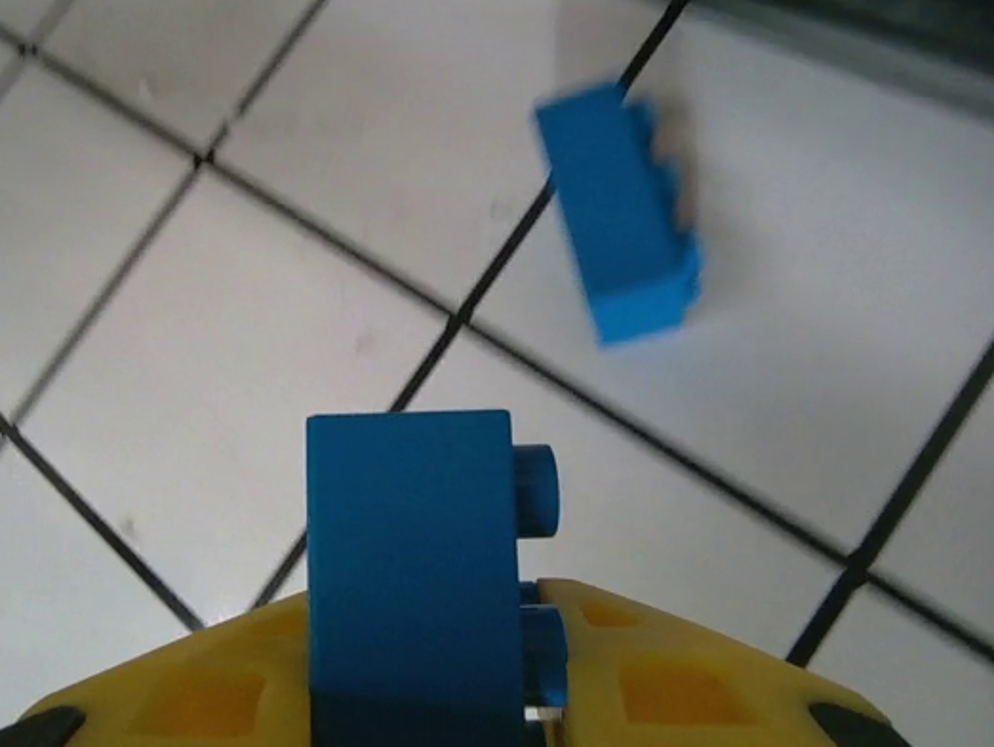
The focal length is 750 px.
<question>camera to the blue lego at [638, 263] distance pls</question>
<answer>I'd estimate 14.4 centimeters.</answer>
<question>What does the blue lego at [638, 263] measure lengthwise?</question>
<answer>That's around 5.4 centimeters.</answer>
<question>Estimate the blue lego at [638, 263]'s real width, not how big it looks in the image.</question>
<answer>It measures about 2.4 centimeters.</answer>
